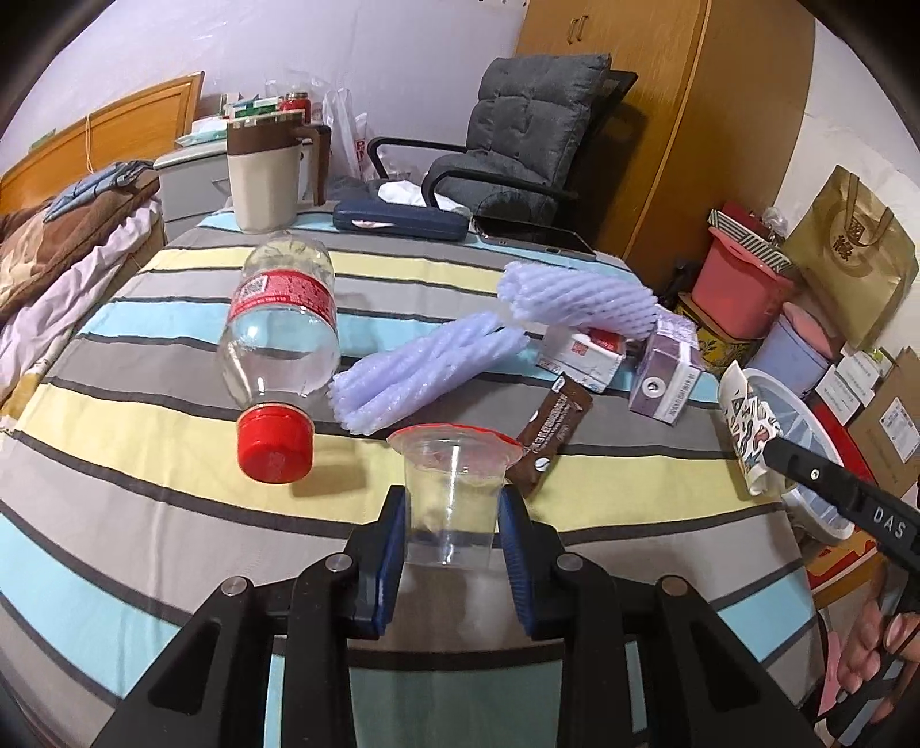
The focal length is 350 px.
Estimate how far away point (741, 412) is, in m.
0.173
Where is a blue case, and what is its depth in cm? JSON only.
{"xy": [400, 222], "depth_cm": 33.2}
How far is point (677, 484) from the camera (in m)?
0.181
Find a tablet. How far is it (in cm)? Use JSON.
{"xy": [535, 236], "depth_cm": 40.4}
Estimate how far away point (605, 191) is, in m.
0.617
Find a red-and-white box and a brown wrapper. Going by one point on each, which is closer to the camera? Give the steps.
Red-and-white box: pixel (587, 351), depth ≈ 20.7 cm
Brown wrapper: pixel (552, 438), depth ≈ 17.9 cm
Depths: 17.9 < 20.7
Closer to the camera: brown wrapper
